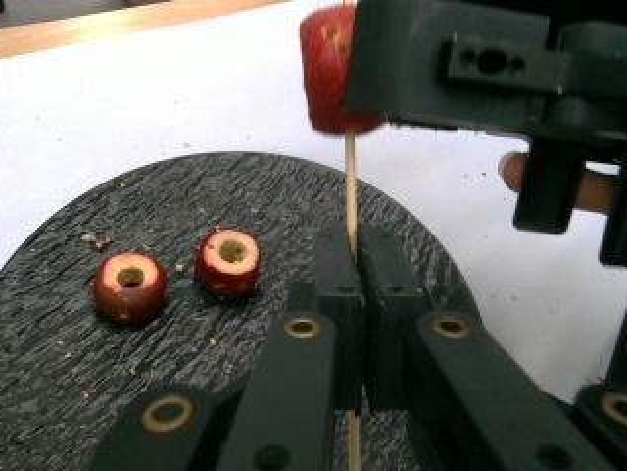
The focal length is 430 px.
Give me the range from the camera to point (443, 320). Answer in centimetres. roughly 7.2 centimetres
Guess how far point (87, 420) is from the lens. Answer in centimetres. roughly 14.9 centimetres
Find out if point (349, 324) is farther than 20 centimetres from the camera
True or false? false
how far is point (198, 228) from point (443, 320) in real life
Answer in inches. roughly 6.6 inches
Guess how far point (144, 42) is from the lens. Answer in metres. roughly 0.361 metres
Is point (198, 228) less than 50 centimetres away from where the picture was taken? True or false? true
